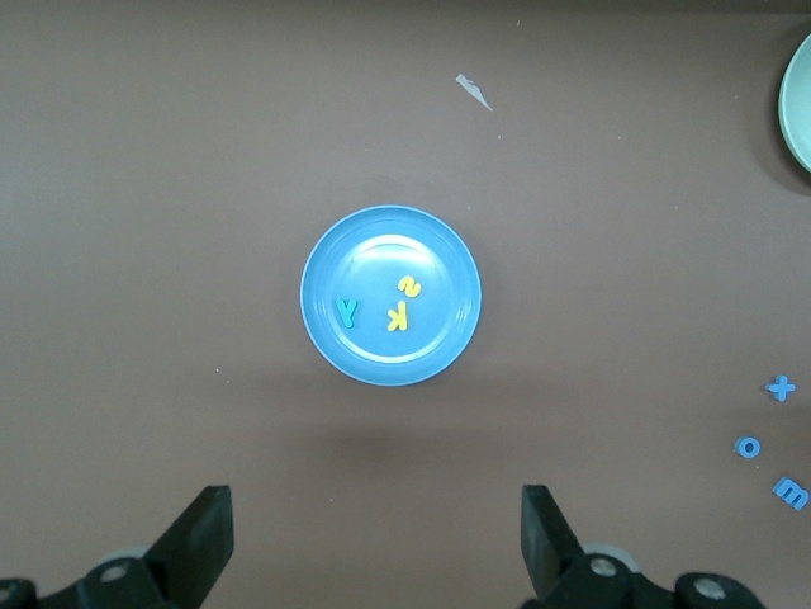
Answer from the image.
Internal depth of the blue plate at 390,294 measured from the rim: 1.6 centimeters
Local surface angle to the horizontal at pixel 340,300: 6°
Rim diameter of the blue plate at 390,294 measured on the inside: 18.5 centimeters
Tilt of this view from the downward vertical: 3°
